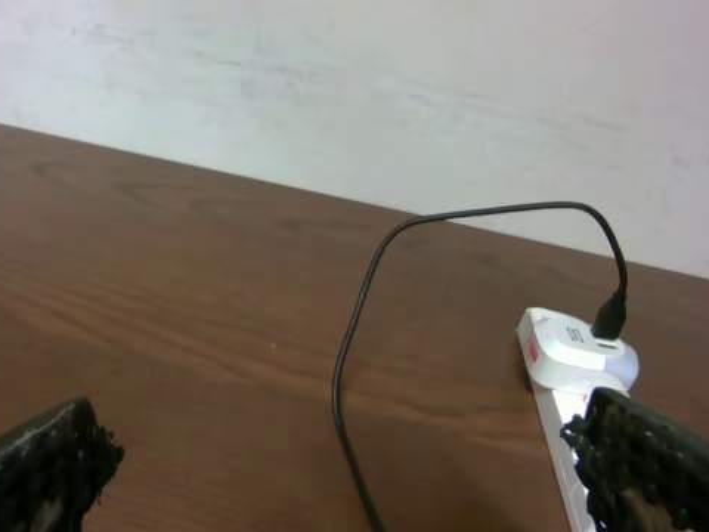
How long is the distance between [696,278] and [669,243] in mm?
50

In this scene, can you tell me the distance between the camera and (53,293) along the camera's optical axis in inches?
14.33

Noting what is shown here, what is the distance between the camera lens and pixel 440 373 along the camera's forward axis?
365mm

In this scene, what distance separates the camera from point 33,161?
1.841 ft

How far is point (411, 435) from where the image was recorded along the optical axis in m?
0.31

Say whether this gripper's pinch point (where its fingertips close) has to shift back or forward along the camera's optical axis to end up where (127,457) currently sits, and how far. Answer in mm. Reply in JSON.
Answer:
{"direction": "forward", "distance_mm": 164}

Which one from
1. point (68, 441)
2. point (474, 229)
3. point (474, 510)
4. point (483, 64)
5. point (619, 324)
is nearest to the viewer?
point (68, 441)

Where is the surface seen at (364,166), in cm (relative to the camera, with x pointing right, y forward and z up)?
(1.1, 60.4, 12.5)

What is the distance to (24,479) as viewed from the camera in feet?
0.23

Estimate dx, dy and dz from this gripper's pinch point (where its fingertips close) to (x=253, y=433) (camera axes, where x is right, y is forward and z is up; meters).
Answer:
(-0.056, 0.192, -0.067)

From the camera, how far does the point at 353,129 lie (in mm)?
583

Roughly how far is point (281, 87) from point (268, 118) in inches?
1.65

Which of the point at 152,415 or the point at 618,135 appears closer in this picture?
the point at 152,415

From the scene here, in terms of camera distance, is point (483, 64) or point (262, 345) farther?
point (483, 64)

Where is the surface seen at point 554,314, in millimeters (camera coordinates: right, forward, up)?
(154, 377, -37)

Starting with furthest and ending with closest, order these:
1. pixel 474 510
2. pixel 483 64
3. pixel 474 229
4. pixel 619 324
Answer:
pixel 474 229, pixel 483 64, pixel 619 324, pixel 474 510

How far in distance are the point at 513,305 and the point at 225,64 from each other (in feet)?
1.39

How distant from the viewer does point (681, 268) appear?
0.61 meters

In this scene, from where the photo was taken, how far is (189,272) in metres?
0.42

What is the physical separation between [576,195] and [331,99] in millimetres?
316

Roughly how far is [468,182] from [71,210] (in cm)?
45.1

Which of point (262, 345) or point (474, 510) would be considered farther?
point (262, 345)

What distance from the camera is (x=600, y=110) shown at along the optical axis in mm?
538

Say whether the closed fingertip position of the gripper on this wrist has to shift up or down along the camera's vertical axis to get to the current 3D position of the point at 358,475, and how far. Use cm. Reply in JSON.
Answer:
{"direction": "down", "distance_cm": 8.5}

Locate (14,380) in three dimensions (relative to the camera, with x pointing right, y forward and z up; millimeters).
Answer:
(-213, 288, -72)

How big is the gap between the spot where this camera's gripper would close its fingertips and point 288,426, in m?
0.22

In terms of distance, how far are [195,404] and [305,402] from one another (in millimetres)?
70
